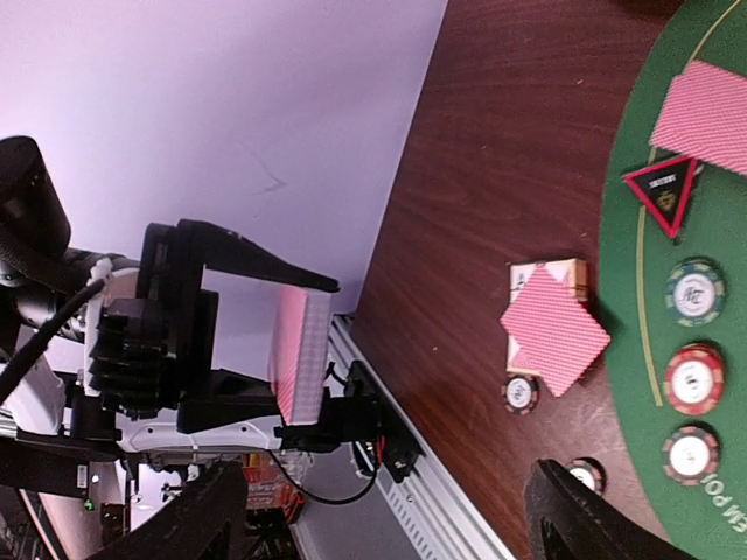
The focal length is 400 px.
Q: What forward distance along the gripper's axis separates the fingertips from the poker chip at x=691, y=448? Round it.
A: about 2 inches
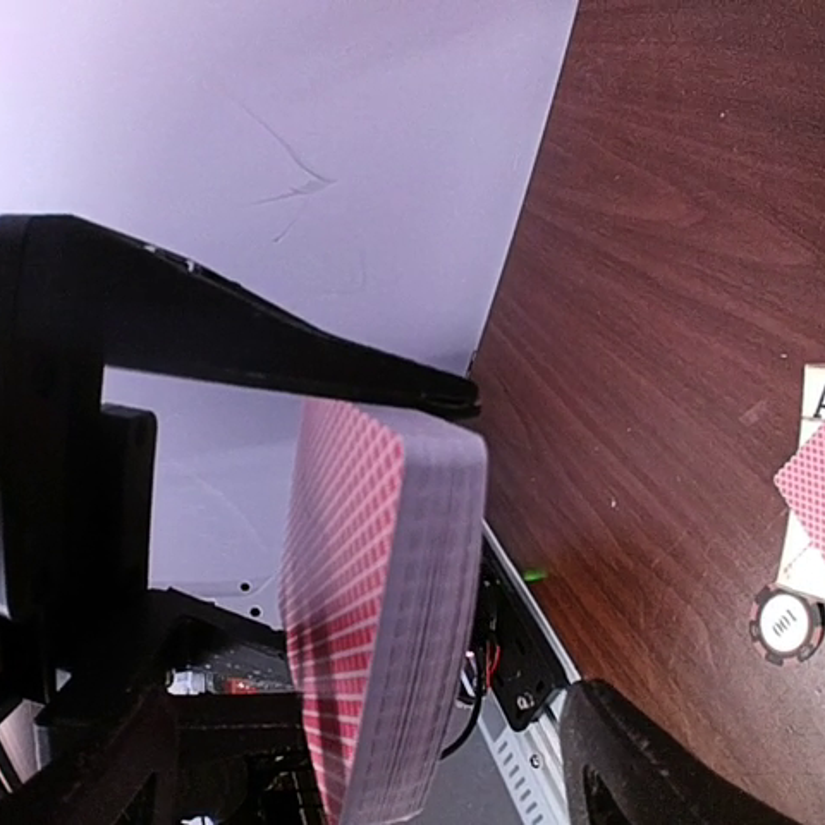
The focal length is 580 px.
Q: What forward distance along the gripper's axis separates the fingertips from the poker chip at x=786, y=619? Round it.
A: about 3 inches
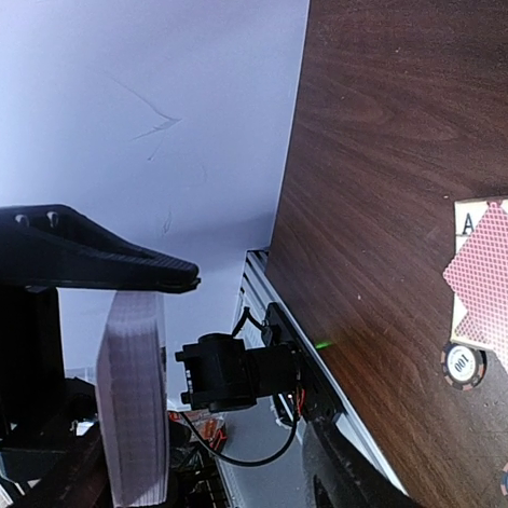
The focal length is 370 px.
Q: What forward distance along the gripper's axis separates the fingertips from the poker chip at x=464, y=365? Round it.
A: about 4 inches
